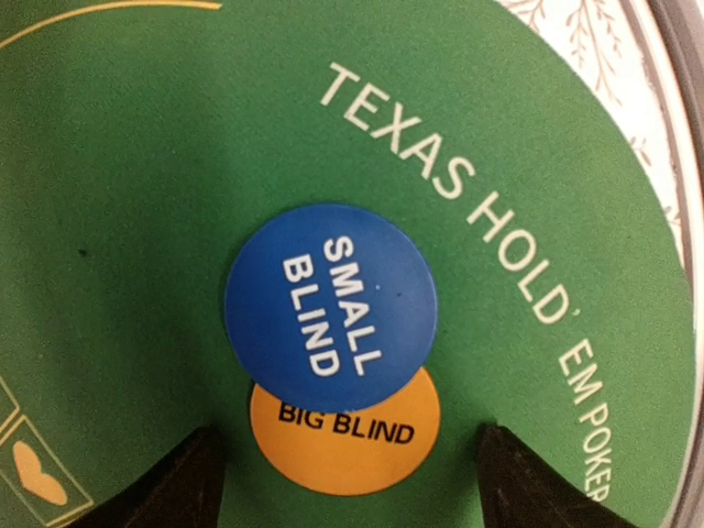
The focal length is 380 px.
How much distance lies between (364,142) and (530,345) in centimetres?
6.6

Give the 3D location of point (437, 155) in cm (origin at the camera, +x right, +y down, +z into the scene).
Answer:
(2.1, -2.4, 8.3)

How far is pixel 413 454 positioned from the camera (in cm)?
9.1

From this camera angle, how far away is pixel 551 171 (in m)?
0.083

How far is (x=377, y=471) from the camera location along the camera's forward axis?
0.300 feet

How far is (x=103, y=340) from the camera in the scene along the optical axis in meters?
0.091

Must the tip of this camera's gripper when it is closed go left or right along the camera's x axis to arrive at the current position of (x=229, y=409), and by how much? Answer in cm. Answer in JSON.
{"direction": "left", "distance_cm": 3.2}

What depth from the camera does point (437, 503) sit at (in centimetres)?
9.5

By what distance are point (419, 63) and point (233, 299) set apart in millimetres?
71

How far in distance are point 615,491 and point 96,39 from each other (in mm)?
229

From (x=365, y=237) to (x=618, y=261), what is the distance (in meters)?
0.071

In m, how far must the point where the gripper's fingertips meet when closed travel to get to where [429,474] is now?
0.025

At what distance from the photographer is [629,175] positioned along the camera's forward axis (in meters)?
0.082

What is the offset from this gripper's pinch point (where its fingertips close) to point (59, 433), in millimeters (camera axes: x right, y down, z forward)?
(-103, 10, 2)

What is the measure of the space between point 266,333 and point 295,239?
0.023 metres

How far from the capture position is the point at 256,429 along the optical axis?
90mm

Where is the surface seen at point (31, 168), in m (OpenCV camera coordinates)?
(-0.098, -0.028, 0.085)

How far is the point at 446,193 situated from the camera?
0.084 meters

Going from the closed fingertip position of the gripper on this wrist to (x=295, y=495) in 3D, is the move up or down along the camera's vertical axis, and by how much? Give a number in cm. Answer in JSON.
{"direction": "down", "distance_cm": 1.8}

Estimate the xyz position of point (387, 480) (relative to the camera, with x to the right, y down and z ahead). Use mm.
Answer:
(11, 61, 92)

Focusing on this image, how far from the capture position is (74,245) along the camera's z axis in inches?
3.44

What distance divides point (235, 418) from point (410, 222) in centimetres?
6.9
